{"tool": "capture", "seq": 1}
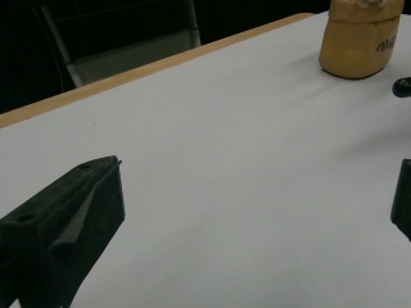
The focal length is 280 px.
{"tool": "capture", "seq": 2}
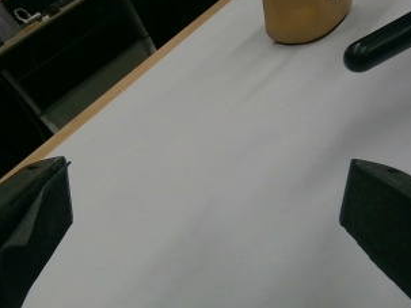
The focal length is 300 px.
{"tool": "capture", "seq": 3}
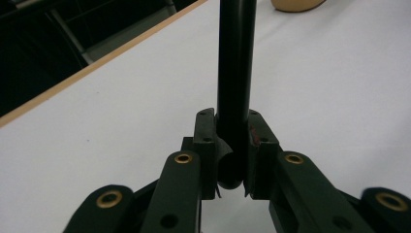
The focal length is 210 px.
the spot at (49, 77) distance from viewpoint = 129 cm
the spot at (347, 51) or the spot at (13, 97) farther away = the spot at (13, 97)
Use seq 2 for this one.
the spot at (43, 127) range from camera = 149 cm
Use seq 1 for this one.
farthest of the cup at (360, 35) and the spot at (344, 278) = the cup at (360, 35)
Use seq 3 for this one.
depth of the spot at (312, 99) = 16 cm
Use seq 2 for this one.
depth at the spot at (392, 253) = 8 cm
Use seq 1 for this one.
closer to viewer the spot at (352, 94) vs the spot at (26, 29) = the spot at (352, 94)
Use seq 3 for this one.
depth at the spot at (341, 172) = 12 cm
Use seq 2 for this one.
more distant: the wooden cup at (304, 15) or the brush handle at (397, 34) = the wooden cup
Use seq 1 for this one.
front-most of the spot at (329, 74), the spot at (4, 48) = the spot at (329, 74)
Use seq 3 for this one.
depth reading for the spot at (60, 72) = 143 cm
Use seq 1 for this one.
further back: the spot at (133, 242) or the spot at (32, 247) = the spot at (133, 242)
